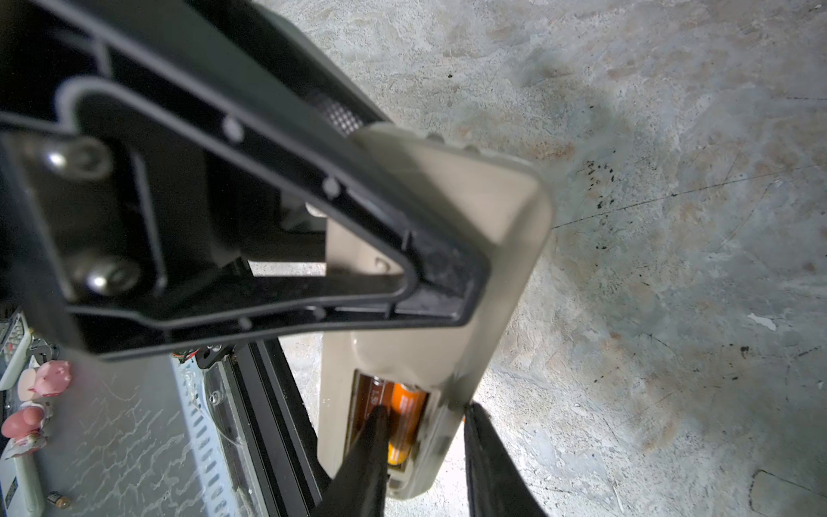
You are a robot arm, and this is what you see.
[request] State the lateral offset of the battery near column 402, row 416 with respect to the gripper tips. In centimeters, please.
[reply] left: 0.6
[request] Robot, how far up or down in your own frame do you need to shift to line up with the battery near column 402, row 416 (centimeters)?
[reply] up: 0.7
